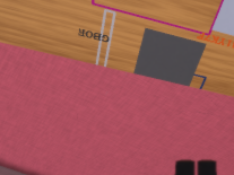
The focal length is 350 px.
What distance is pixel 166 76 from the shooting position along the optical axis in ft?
1.599

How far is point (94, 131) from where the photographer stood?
23.67 inches

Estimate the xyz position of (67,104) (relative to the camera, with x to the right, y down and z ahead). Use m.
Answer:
(-0.069, 0.024, 0.565)

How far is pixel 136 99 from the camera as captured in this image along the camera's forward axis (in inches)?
20.95

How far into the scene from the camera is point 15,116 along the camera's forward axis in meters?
0.606

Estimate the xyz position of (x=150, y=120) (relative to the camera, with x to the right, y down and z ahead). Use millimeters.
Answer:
(54, 51, 559)

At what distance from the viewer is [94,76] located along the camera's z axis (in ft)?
1.684

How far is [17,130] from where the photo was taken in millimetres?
631

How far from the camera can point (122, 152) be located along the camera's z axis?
631mm

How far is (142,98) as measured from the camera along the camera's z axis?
0.528m

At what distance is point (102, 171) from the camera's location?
0.680 m

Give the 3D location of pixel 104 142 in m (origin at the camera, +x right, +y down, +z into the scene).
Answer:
(-0.017, 0.091, 0.618)
